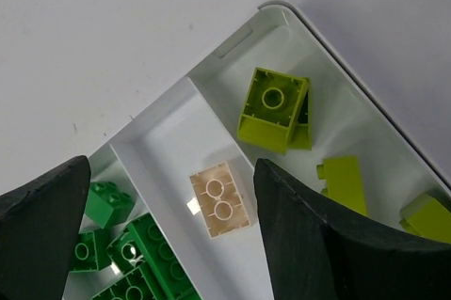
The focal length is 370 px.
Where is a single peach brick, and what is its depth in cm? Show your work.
Position in the image: (218, 199)
Edge pixels: (208, 168), (231, 231)
Size in the image = sqrt((231 - 208)^2 + (231 - 168)^2) = 67 px
True size: about 4.5 cm
Depth = focal length * true size / size in the image = 370 * 4.5 / 67 = 24.9 cm
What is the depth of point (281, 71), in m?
0.268
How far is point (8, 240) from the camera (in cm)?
8.3
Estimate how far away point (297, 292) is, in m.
0.090
